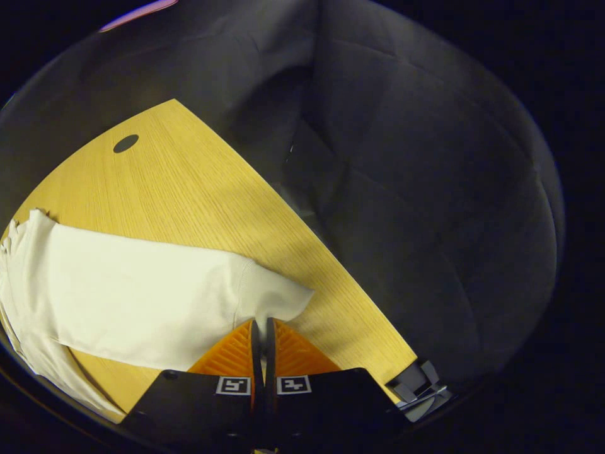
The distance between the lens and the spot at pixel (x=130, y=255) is 144 mm.
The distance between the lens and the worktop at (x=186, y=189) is 200 mm.
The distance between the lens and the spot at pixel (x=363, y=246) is 548 mm.
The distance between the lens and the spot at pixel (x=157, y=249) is 155 mm.
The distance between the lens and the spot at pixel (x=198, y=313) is 135 mm.
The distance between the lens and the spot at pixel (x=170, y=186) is 198 mm.
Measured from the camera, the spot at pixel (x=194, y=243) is 171 mm away.
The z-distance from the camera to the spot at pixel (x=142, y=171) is 203 mm.
